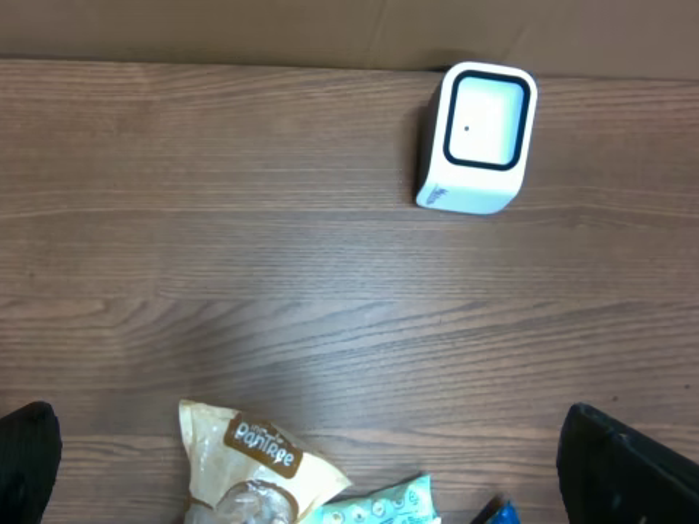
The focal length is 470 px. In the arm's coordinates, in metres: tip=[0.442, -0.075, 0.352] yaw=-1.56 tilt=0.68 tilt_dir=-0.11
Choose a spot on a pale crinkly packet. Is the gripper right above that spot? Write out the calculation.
Pale crinkly packet: pixel (262, 481)
Where the gripper would land: (264, 383)
Gap right in the picture ≈ 0.000 m
Gap up in the picture ≈ -0.075 m
Picture right, in the arm's axes = (cos(yaw), sin(yaw)) = (cos(-1.56), sin(-1.56)) = (0.011, -1.000)
Picture up, in the arm's axes = (-sin(yaw), cos(yaw)) = (1.000, 0.011)
Move = gap right · picture right + gap up · picture up = 0.000 · (0.011, -1.000) + (-0.075) · (1.000, 0.011) = (-0.075, -0.001) m
Target = tip + move = (0.442, -0.075) + (-0.075, -0.001) = (0.367, -0.076) m
Distance to move = √((-0.075)² + (-0.001)²) = 0.075 m
Lined up (within 0.02 m)? 0.075 ≥ 0.02, so no
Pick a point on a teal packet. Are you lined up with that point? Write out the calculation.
Teal packet: pixel (408, 494)
Where the gripper would land: (264, 383)
Gap right in the picture ≈ 0.127 m
Gap up in the picture ≈ -0.092 m
Picture right, in the arm's axes = (cos(yaw), sin(yaw)) = (cos(-1.56), sin(-1.56)) = (0.011, -1.000)
Picture up, in the arm's axes = (-sin(yaw), cos(yaw)) = (1.000, 0.011)
Move = gap right · picture right + gap up · picture up = 0.127 · (0.011, -1.000) + (-0.092) · (1.000, 0.011) = (-0.091, -0.128) m
Target = tip + move = (0.442, -0.075) + (-0.091, -0.128) = (0.351, -0.203) m
Distance to move = √((-0.091)² + (-0.128)²) = 0.157 m
Lined up (within 0.02 m)? 0.157 ≥ 0.02, so no
